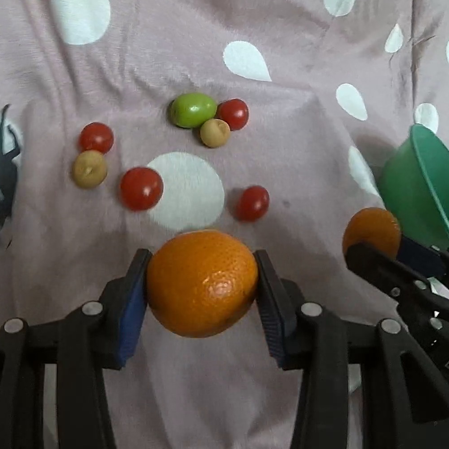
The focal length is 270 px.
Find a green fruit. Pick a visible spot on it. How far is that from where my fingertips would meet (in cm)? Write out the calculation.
Where the fingertips would meet: at (204, 259), depth ≈ 13.1 cm
Green fruit: at (190, 110), depth ≈ 23.0 cm
Ahead = object depth - fingertip depth = 23.0 - 13.1 = 9.9 cm
Right of the fingertips ≈ -1.2 cm
Down from the fingertips ≈ -10.1 cm
Straight-line distance = sqrt(ahead^2 + right^2 + down^2) = sqrt(9.9^2 + (-1.2)^2 + (-10.1)^2) = 14.2 cm
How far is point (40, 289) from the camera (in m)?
0.120
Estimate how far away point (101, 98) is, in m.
0.214
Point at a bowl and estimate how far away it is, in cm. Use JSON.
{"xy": [424, 185], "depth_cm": 18.6}
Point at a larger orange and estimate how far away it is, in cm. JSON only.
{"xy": [203, 274], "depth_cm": 9.2}
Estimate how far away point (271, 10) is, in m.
0.265
